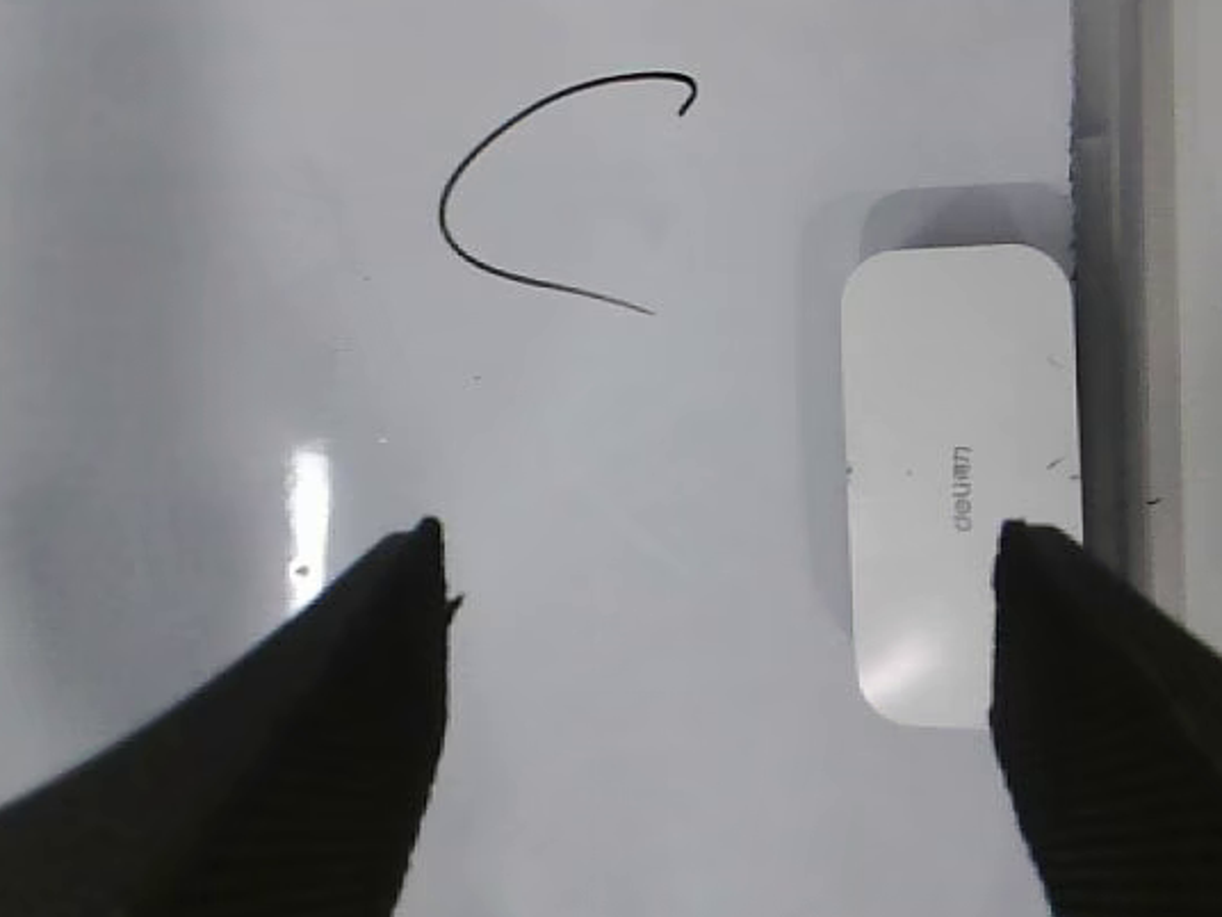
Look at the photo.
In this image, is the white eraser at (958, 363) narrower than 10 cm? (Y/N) Y
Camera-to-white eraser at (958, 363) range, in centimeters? 29.4 cm
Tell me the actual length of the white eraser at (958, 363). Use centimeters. 12.7 cm
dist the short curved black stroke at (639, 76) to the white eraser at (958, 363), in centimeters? 13.1 cm
